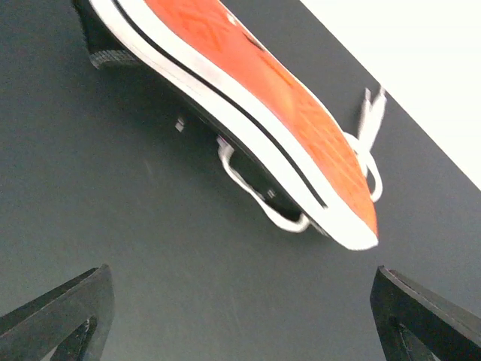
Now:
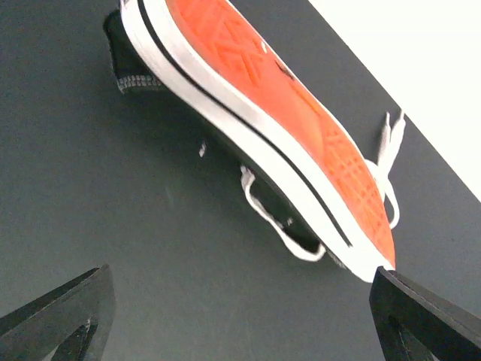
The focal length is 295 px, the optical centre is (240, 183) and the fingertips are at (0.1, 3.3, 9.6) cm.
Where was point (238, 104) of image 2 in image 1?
[203, 68]
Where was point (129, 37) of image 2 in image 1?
[96, 9]
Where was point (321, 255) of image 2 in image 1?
[304, 225]
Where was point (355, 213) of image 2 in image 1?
[329, 176]
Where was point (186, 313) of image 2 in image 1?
[170, 279]
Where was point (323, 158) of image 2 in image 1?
[296, 124]
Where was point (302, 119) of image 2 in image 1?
[273, 86]
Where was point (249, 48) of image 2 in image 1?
[213, 18]
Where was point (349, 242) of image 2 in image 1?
[325, 204]
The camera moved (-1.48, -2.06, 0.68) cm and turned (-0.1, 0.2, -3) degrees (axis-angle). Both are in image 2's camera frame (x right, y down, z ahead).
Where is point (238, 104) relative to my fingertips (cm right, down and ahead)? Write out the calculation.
Same point in image 1: (203, 68)
Lens distortion: small
Without the rotation = (203, 68) rotated by (0.1, -0.2, 3) degrees = (208, 66)
Disparity in y = 66 - 104 = -38 px
Pixels from centre = 66 - 183 = -117 px
Depth = (focal length * move down - pixels from centre * move ahead) / disparity = (295 * (-2.06) - (-117) * 0.68) / (-38) = (-607.7 - (-79.56)) / (-38) = -528.14 / (-38) = 13.9 cm
Right of the camera = (x - centre x) * depth / focal length = (238 - 240) * 13.9 / 295 = -0.1 cm
Down from the camera = (y - centre y) * depth / focal length = (104 - 183) * 13.9 / 295 = -3.7 cm
Offset = (right, down, depth) - fingertips = (-0.1, -3.7, 13.9) - (0.1, 3.3, 9.6) = (-0.2, -7.0, 4.3) cm
Between the fingers? no
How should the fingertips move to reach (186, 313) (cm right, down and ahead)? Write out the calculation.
Same point in image 1: (170, 279)
Lens distortion: small
Without the rotation = (170, 279) rotated by (0.1, -0.2, 3) degrees = (164, 275)
Disparity in y = 275 - 313 = -38 px
Pixels from centre = 275 - 183 = 92 px
Depth = (focal length * move down - pixels from centre * move ahead) / disparity = (295 * (-2.06) - 92 * 0.68) / (-38) = (-607.7 - 62.56) / (-38) = -670.26 / (-38) = 17.6 cm
Right of the camera = (x - centre x) * depth / focal length = (186 - 240) * 17.6 / 295 = -3.2 cm
Down from the camera = (y - centre y) * depth / focal length = (313 - 183) * 17.6 / 295 = 7.8 cm
Offset = (right, down, depth) - fingertips = (-3.2, 7.8, 17.6) - (0.1, 3.3, 9.6) = (-3.3, 4.5, 8.0) cm
Between the fingers? no
